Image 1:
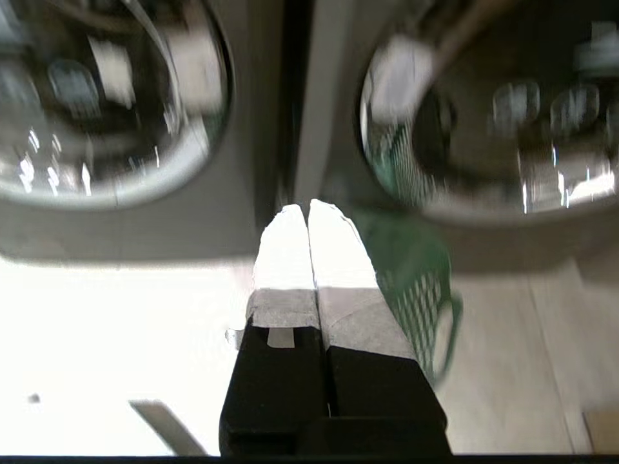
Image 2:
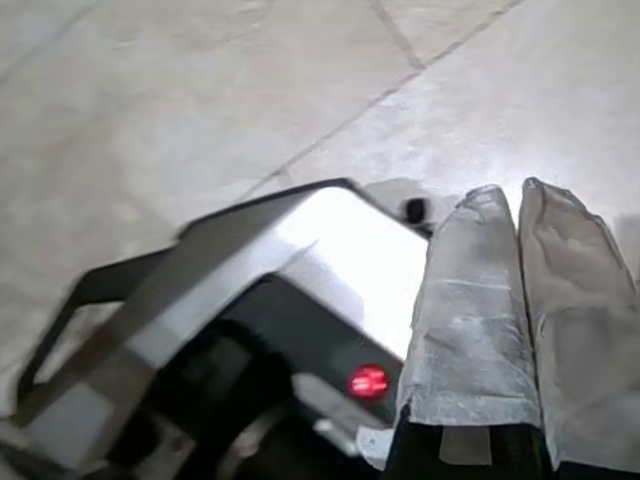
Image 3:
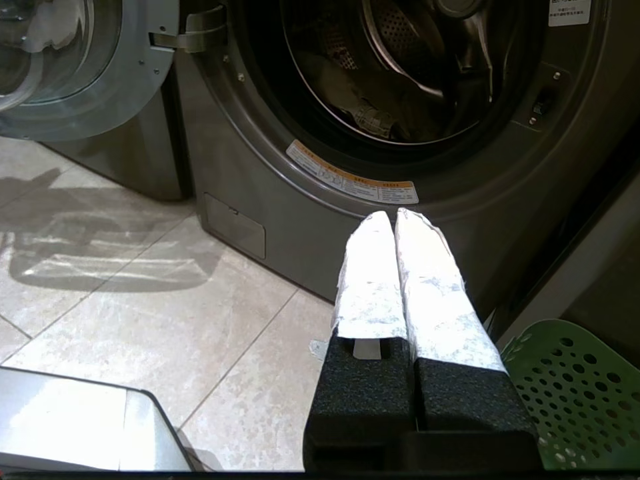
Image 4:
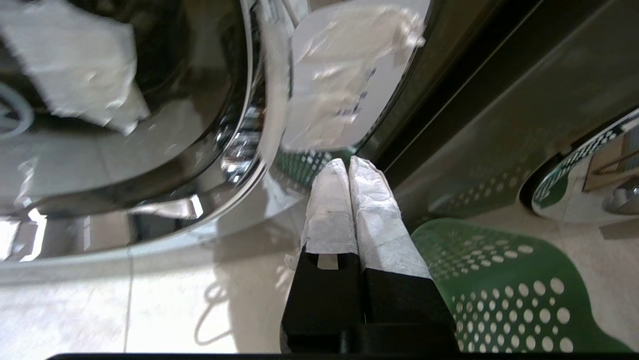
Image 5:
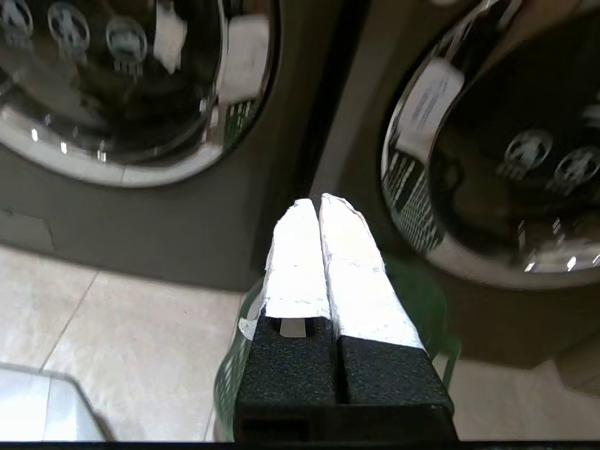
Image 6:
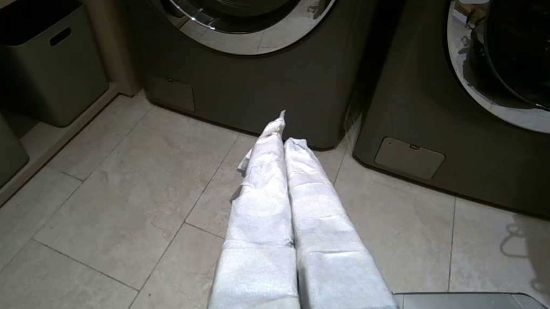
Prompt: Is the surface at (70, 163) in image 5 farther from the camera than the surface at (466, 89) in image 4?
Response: Yes

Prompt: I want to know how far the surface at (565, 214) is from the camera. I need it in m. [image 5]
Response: 0.623 m

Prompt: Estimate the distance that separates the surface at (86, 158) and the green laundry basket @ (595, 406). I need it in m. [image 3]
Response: 1.181 m

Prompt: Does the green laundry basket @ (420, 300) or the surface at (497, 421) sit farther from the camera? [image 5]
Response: The surface at (497, 421)

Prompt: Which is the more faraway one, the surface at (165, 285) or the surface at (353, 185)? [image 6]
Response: The surface at (353, 185)

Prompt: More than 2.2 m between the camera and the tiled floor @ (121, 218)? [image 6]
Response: No

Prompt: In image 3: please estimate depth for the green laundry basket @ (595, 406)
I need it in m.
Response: 0.627 m

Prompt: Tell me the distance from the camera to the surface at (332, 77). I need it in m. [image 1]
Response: 0.511 m

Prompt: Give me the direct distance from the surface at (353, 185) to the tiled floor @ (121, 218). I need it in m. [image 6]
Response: 0.659 m

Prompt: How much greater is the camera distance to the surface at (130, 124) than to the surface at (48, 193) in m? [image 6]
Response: 0.194 m

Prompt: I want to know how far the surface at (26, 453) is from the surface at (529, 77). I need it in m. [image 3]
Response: 0.693 m

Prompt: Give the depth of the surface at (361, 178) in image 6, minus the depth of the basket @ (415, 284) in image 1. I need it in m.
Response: 0.260 m

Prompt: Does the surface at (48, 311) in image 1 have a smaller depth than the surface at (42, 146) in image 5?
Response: No

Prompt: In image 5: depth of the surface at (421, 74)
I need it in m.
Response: 0.495 m

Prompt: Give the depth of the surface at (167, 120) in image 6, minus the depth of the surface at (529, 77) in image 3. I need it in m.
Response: 0.719 m

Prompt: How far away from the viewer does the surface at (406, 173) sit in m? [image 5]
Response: 0.591 m

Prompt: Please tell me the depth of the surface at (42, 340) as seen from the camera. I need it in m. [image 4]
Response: 0.564 m

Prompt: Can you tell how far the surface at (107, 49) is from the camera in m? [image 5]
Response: 0.539 m

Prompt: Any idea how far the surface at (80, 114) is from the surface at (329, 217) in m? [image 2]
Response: 0.574 m

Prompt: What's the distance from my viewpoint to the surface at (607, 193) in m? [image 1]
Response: 0.726 m

